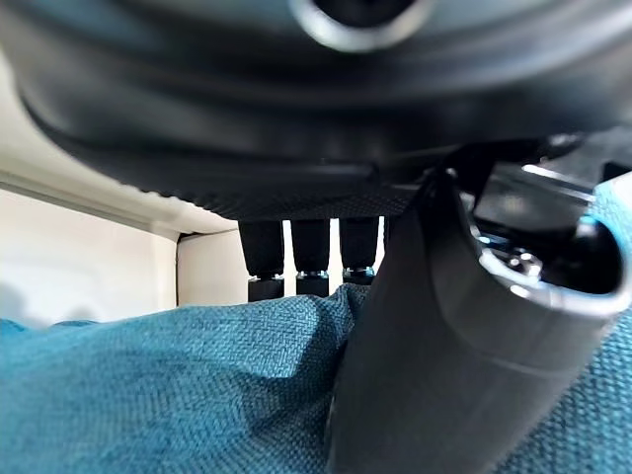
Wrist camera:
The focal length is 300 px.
distant one of the surface at column 431, row 424, the surface at column 305, row 271	the surface at column 305, row 271
distant one of the surface at column 272, row 295, the surface at column 486, row 110	the surface at column 272, row 295
lens-to-surface at column 387, row 282 distance	7 cm
camera range to the surface at column 355, row 451	8 cm
depth reading for the surface at column 378, row 285	8 cm
the surface at column 431, row 424 distance from the surface at column 486, row 110	6 cm
